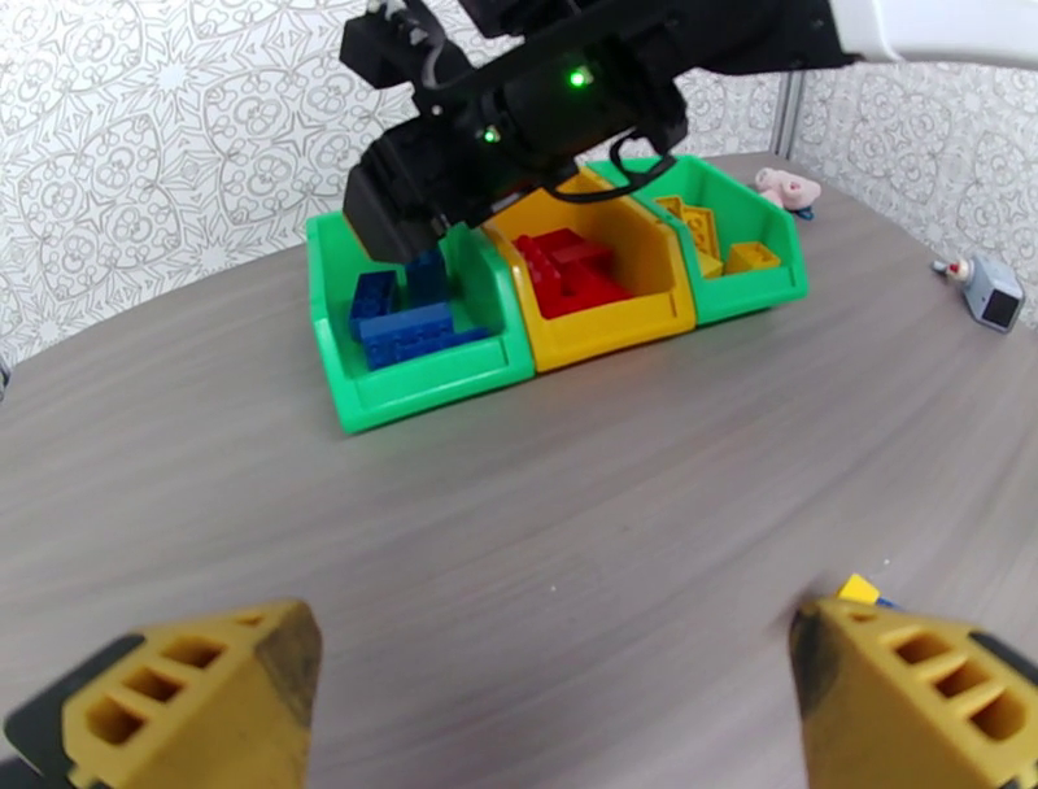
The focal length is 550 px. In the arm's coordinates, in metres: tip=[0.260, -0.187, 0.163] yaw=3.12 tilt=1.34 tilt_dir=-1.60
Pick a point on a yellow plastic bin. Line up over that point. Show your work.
Yellow plastic bin: at (609, 330)
Spot straight below the gripper: (538, 755)
Error right in the image: about 0.044 m
Error up in the image: about 0.243 m
Image right, in the arm's axes = (cos(yaw), sin(yaw)) = (cos(3.12), sin(3.12)) = (-1.000, 0.022)
Image up, in the arm's axes = (-sin(yaw), cos(yaw)) = (-0.022, -1.000)
Move = error right * image right + error up * image up = 0.044 * (-1.000, 0.022) + 0.243 * (-0.022, -1.000) = (-0.049, -0.242) m
Target = tip + move = (0.260, -0.187) + (-0.049, -0.242) = (0.211, -0.429) m
Length of the move = sqrt((-0.049)^2 + (-0.242)^2) = 0.247 m
Lined up before moving (within 0.02 m)? 0.247 >= 0.02, so no
